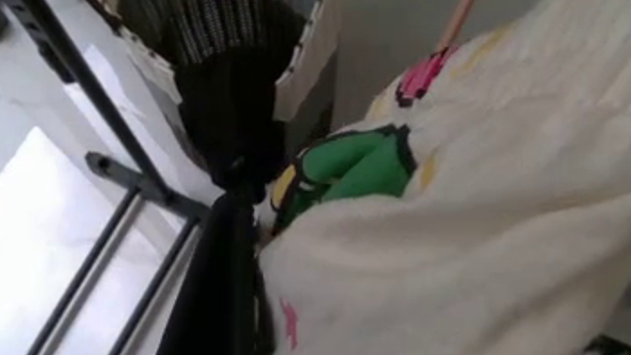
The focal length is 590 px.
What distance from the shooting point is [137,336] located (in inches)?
40.62

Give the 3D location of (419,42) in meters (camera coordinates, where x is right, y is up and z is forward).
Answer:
(0.205, 0.276, 1.281)

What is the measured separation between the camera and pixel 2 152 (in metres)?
1.201

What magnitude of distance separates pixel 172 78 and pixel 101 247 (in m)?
0.499

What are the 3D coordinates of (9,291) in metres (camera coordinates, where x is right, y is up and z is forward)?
(-0.604, -0.224, 1.072)

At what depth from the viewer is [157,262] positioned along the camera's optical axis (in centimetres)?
109.4

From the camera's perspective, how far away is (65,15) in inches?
52.98

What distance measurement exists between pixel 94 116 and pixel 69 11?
0.307m

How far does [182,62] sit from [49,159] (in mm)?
353

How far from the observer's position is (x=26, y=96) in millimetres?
1260

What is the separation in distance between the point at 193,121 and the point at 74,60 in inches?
6.75

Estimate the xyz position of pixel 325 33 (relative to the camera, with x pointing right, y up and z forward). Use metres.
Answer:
(0.009, 0.193, 0.822)

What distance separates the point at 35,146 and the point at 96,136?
5.48 inches

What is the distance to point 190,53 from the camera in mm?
1219

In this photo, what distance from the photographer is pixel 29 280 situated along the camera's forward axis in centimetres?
108.1

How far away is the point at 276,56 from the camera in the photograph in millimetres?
1231

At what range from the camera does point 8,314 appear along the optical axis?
1.053 meters
